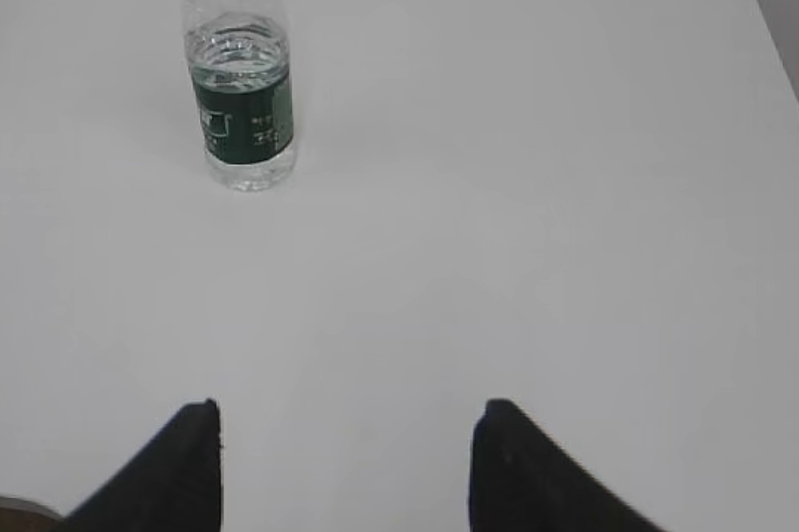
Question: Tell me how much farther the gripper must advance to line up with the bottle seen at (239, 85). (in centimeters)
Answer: 31.3cm forward.

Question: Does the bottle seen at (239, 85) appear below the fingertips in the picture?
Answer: No.

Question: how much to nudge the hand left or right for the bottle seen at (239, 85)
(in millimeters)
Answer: Should be 51mm to the left.

